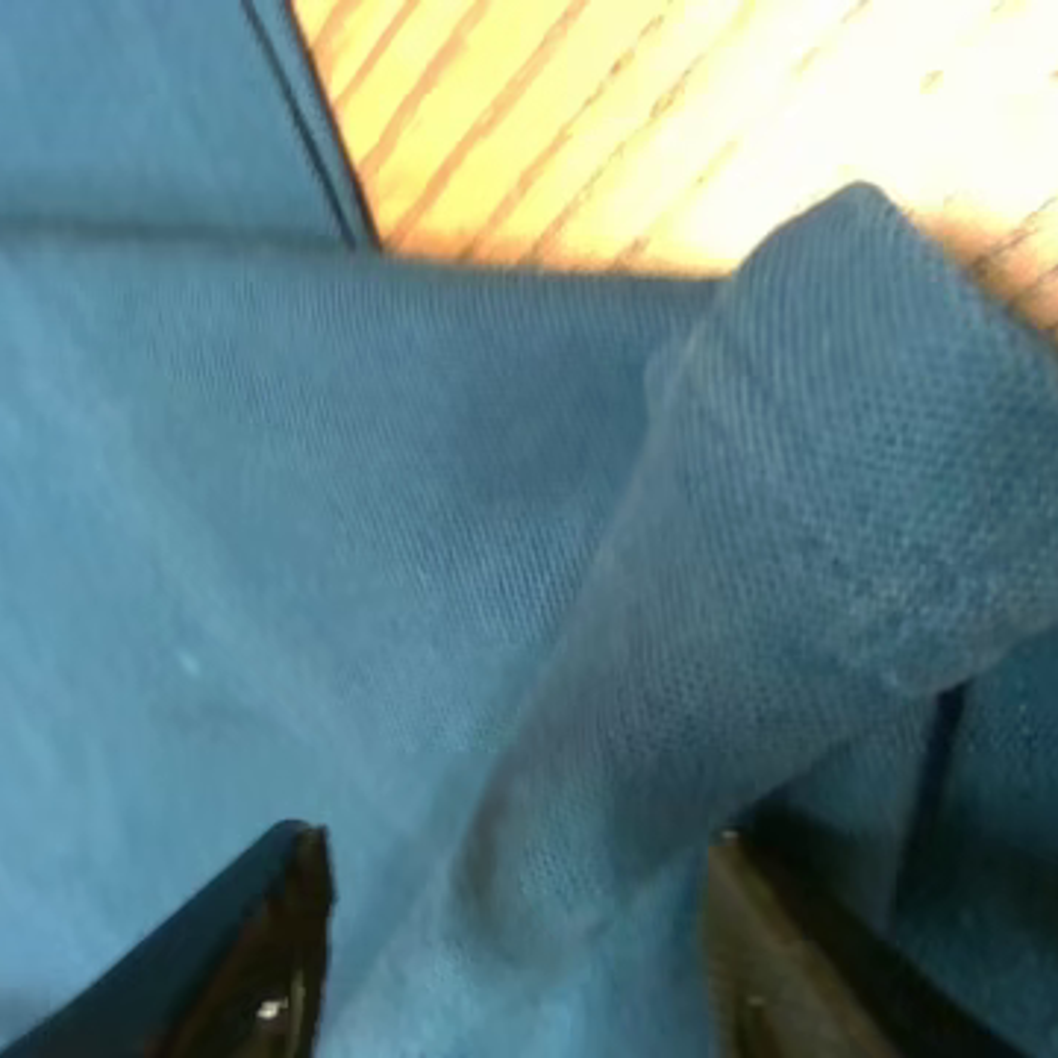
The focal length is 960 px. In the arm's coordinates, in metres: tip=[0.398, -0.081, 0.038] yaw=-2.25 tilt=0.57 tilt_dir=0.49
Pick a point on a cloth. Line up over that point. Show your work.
Cloth: pixel (198, 527)
Spot straight below the gripper: (579, 809)
Offset right in the picture ≈ -0.093 m
Offset up in the picture ≈ 0.016 m
Picture right, in the arm's axes = (cos(yaw), sin(yaw)) = (cos(-2.25), sin(-2.25)) = (-0.628, -0.778)
Picture up, in the arm's axes = (-sin(yaw), cos(yaw)) = (0.778, -0.628)
Move = offset right · picture right + offset up · picture up = -0.093 · (-0.628, -0.778) + 0.016 · (0.778, -0.628) = (0.071, 0.062) m
New position = tip + move = (0.398, -0.081) + (0.071, 0.062) = (0.469, -0.019) m
Length of the move = √(0.071² + 0.062²) = 0.094 m
Lined up to begin with (within 0.02 m)? 0.094 ≥ 0.02, so no
